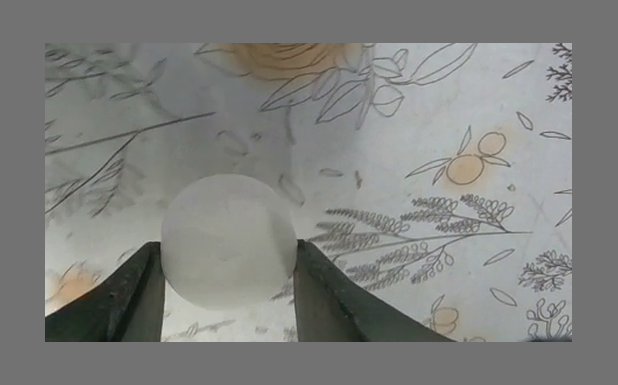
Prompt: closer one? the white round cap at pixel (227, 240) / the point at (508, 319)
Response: white round cap at pixel (227, 240)

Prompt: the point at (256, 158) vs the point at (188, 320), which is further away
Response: point at (188, 320)

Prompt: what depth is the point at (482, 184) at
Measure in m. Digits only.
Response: 0.173

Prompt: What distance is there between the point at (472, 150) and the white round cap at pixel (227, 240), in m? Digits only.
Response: 0.083

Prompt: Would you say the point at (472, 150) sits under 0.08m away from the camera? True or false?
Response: False

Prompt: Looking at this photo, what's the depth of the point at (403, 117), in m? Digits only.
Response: 0.158

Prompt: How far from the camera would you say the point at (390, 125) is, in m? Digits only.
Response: 0.159

